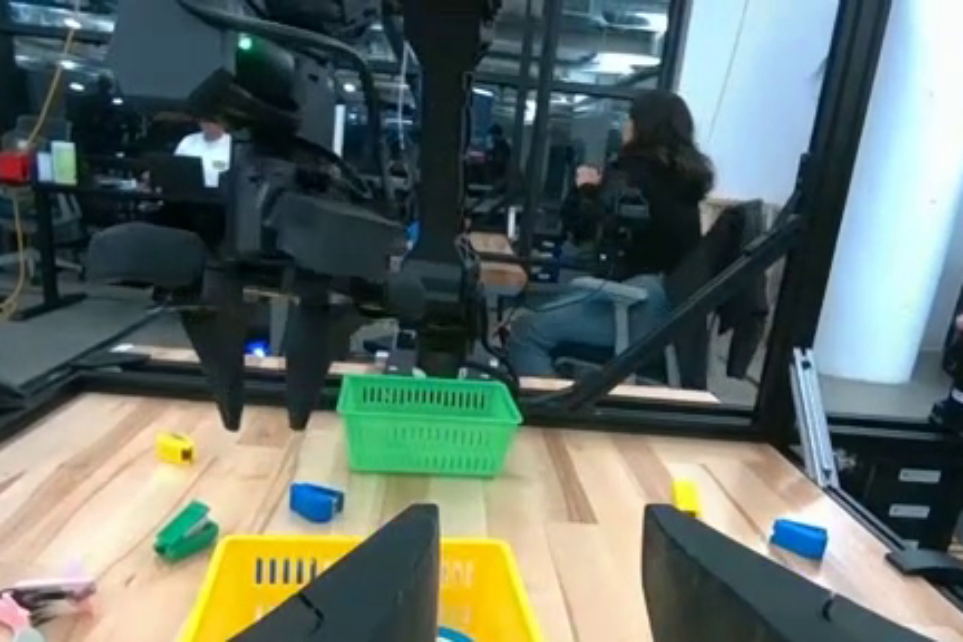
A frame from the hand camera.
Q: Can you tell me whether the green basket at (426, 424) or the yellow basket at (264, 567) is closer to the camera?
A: yellow basket
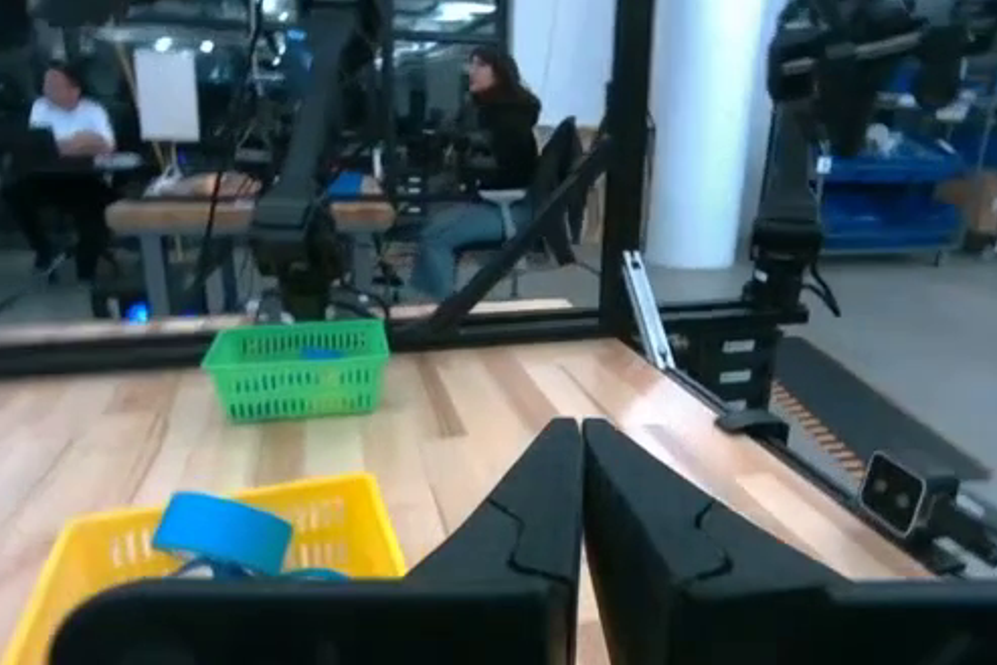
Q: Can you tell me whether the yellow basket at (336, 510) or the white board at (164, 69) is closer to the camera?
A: yellow basket
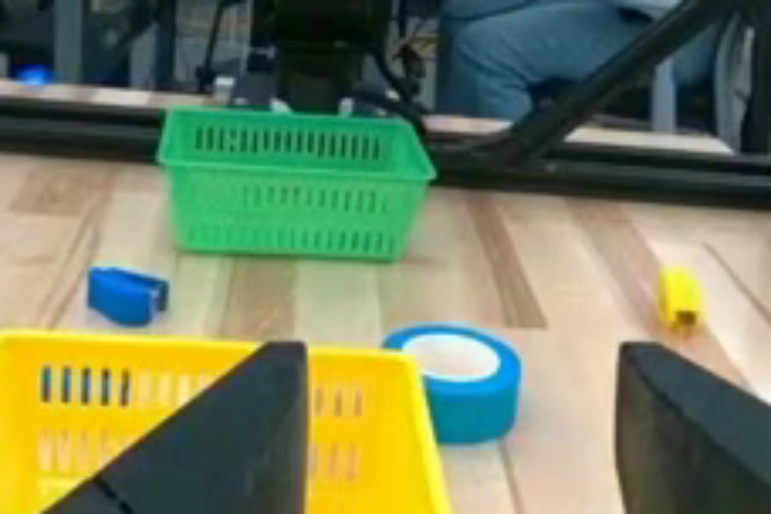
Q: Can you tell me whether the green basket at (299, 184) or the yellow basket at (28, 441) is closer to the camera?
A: yellow basket
